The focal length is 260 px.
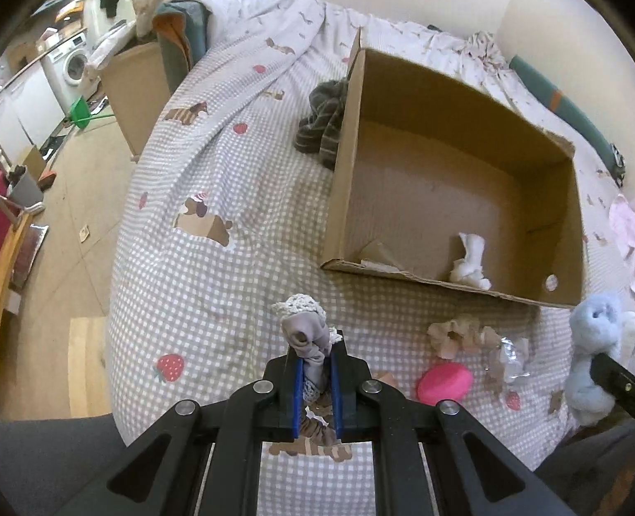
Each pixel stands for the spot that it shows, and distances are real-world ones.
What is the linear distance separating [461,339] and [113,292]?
35.1 centimetres

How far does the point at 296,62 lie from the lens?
0.443m

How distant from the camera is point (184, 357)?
0.171 meters

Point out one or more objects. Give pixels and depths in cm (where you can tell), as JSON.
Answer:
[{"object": "cardboard box", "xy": [340, 204]}, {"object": "grey sock", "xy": [308, 339], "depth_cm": 8.7}, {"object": "white sock", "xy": [470, 259], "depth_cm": 23.4}, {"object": "checked bedspread", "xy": [220, 286], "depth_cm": 20.2}]

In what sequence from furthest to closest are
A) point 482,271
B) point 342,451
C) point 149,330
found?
point 482,271 > point 149,330 > point 342,451

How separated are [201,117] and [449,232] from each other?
366 millimetres

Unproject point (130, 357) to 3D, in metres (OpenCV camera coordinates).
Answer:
(-0.159, 0.082, 0.160)

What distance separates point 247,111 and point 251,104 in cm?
2.3

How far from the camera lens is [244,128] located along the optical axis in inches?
11.94

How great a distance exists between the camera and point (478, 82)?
62.8 centimetres

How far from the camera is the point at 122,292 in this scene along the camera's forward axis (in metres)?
0.193

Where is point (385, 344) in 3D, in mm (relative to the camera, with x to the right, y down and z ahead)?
(56, 70, 194)

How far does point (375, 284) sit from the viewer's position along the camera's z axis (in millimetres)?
213

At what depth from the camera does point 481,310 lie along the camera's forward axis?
21.3 cm

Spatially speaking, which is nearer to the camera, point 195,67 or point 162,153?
point 162,153

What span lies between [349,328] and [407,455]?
0.148 metres

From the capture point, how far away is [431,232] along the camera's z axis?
24.8 centimetres

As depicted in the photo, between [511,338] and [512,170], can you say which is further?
[512,170]
